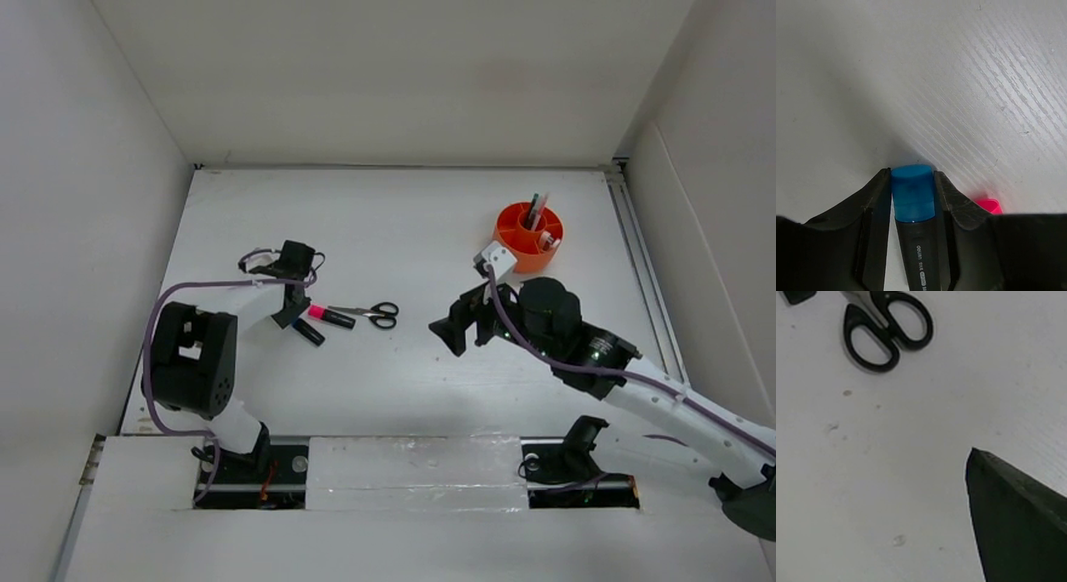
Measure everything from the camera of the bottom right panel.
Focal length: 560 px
The black-handled scissors at pixel (874, 315) to the point at (789, 421), how far? (Unit: cm)
10.0 cm

The point at (845, 424) to the point at (908, 449), how far? (Unit: cm)
4.7 cm

The point at (843, 372) to the point at (1001, 537), how far? (Unit: cm)
28.8 cm

The point at (1053, 438) to the point at (833, 298), how far? (Unit: cm)
18.7 cm

